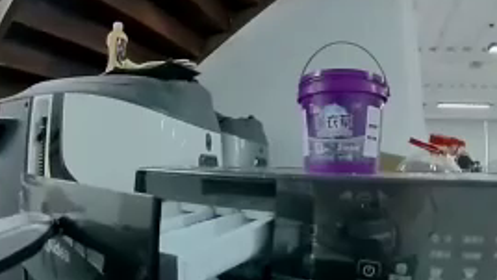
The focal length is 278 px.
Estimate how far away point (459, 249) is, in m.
0.184
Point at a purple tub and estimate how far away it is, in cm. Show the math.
Location: (340, 114)
Edge pixels: (302, 113), (381, 123)
Size in the image = √((381 − 302)² + (123 − 113)²) = 80 px
Actual size ≈ 13.6 cm
Distance from the camera = focal length × actual size ÷ size in the image = 278 × 13.6 ÷ 80 = 47.3 cm
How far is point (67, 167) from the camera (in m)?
0.558
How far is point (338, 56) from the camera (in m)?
1.650
